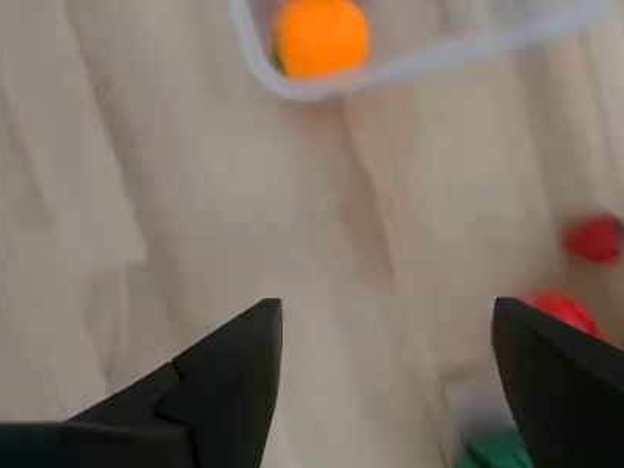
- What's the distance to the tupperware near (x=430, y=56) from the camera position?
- Estimated at 30.9 centimetres.
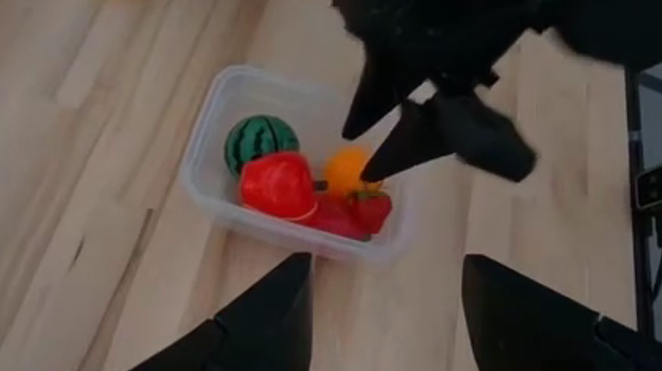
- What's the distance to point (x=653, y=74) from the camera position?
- Estimated at 196.8 centimetres.
